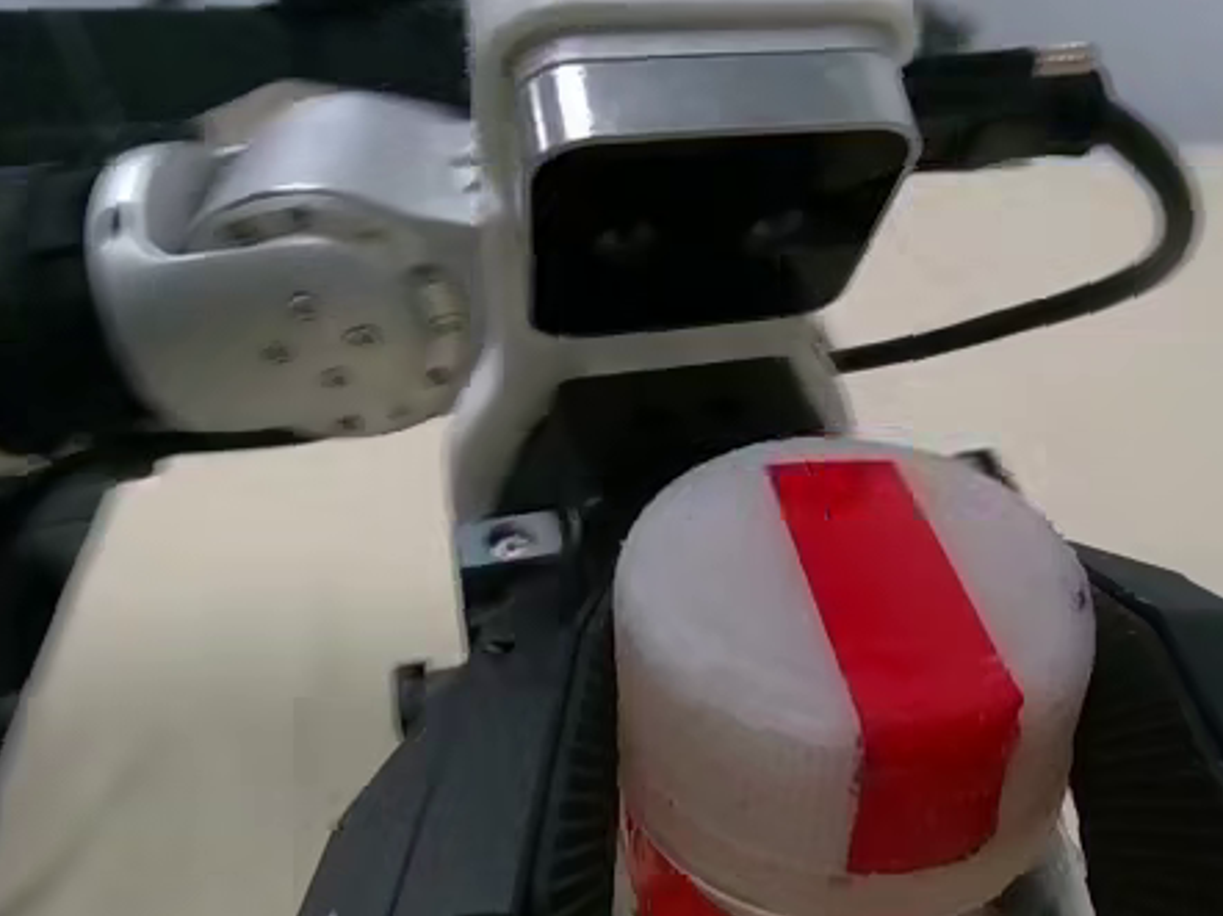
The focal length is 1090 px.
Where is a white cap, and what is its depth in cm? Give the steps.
Location: (856, 626)
Opposite edges: (621, 684), (1086, 684)
Size in the image = 1086 − 621 = 465 px
Physical size ≈ 3.4 cm
Depth = focal length × physical size ÷ size in the image = 1090 × 3.4 ÷ 465 = 8.0 cm
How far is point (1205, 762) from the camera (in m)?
0.067
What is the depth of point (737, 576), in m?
0.086
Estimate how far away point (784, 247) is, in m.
0.128
